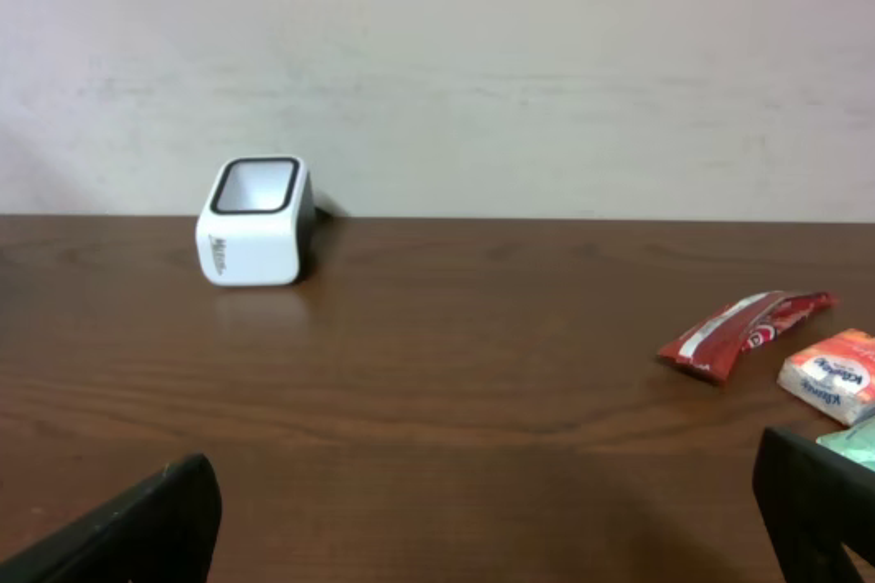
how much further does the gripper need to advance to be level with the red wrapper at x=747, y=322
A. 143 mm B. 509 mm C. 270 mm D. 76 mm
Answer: C.
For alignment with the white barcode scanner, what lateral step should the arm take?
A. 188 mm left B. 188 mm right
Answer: A.
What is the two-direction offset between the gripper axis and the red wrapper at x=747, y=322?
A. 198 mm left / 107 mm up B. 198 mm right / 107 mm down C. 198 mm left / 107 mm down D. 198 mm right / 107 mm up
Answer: B.
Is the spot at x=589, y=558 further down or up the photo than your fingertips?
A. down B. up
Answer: A.
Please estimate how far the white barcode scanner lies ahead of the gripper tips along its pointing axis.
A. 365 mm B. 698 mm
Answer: A.
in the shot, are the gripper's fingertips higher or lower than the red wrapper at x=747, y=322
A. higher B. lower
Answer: B.
